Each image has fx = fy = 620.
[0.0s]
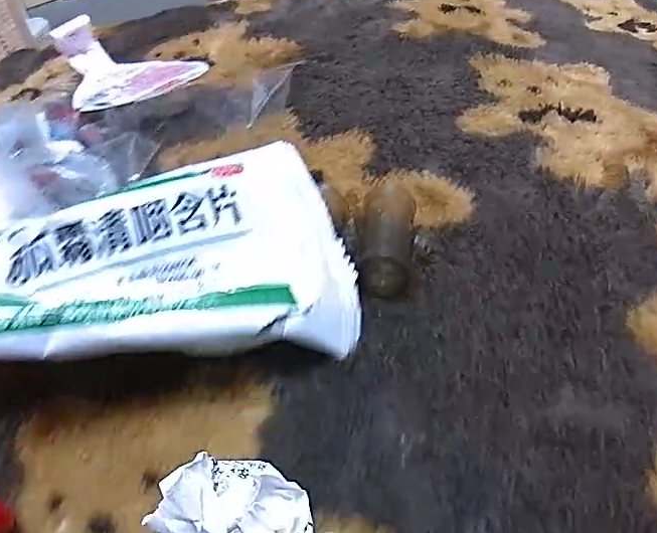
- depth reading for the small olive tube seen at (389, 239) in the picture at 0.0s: 19.3 cm
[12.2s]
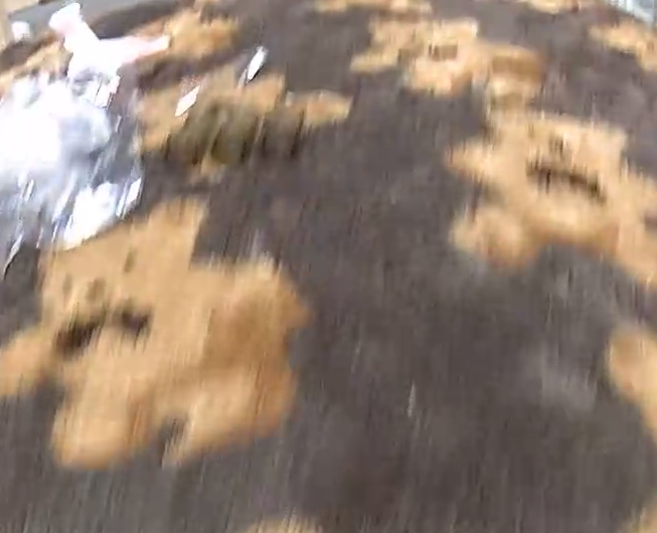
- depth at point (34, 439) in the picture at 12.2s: 17.5 cm
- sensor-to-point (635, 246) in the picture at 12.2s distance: 21.1 cm
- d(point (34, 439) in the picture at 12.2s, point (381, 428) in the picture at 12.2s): 10.9 cm
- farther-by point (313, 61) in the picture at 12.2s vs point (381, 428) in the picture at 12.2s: 20.1 cm
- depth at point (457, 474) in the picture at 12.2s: 15.1 cm
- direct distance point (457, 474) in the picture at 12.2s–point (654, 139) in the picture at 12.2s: 20.9 cm
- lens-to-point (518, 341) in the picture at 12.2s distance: 18.2 cm
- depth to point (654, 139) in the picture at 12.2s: 26.9 cm
